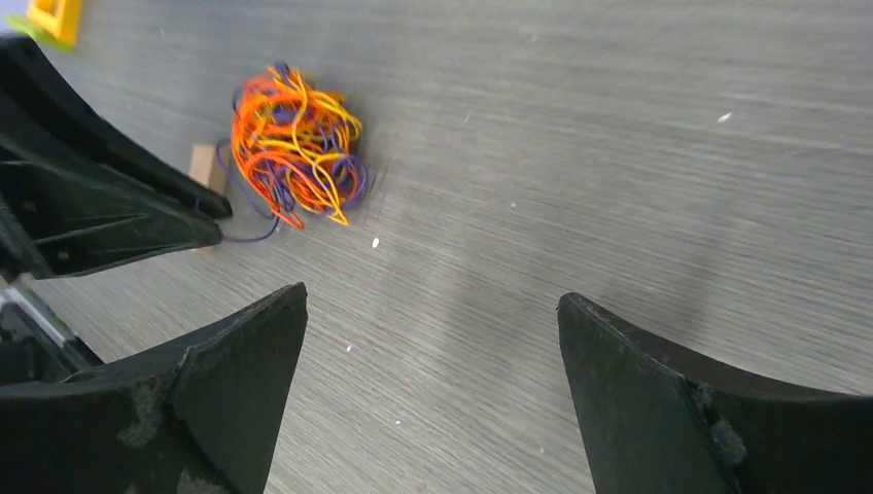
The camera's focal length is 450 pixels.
Depth-wise, along the approach, the small wooden block located at column 210, row 170 lies in front of the fingers by 160 mm.
The side-to-side move that centers the gripper on the small wooden block located at column 210, row 170 is 159 mm to the left.
